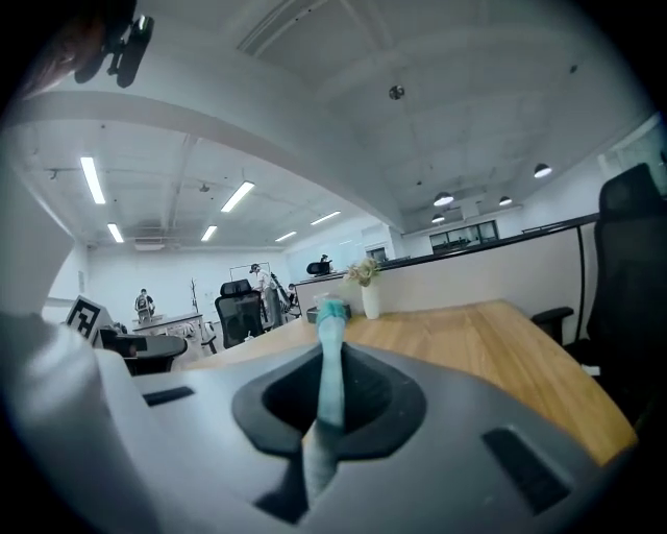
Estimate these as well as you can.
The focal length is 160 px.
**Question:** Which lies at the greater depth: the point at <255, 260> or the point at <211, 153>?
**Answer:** point at <255, 260>

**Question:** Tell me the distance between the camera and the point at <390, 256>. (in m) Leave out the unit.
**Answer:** 5.02

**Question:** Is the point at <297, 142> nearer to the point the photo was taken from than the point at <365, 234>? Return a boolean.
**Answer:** True

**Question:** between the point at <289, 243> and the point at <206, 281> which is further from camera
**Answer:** point at <289, 243>

